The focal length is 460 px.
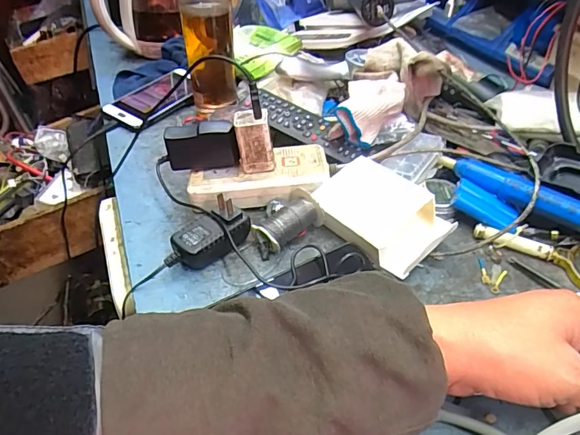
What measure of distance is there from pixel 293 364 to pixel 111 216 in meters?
0.354

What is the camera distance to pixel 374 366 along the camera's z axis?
0.256m

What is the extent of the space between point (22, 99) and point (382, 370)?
188.6 cm

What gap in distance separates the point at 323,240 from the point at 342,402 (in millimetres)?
225

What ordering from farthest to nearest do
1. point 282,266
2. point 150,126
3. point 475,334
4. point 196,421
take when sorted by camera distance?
point 150,126, point 282,266, point 475,334, point 196,421

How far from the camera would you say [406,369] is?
25.3cm

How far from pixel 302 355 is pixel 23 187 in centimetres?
66.5

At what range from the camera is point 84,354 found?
0.269 metres

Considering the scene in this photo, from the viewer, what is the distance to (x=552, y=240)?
447 mm

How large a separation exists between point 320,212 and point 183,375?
0.780 feet

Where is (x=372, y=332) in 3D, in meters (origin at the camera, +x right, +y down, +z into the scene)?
(0.047, 0.066, 0.263)

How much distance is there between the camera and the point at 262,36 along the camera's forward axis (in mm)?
745

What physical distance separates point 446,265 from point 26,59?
1.212m

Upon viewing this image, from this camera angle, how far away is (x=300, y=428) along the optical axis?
25.1 centimetres

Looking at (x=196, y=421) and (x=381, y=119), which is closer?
(x=196, y=421)

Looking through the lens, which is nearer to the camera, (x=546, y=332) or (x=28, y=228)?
(x=546, y=332)

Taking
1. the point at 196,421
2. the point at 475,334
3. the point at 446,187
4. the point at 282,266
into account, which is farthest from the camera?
the point at 446,187

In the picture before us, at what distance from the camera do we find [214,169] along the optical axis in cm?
48.9

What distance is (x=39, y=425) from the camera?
0.231 metres

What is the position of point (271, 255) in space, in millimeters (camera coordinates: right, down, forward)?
(-18, 37, 442)

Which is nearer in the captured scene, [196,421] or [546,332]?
[196,421]

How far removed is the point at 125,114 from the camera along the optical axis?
629 mm

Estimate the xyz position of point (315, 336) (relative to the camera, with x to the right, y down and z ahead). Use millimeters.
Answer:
(14, 68, 262)
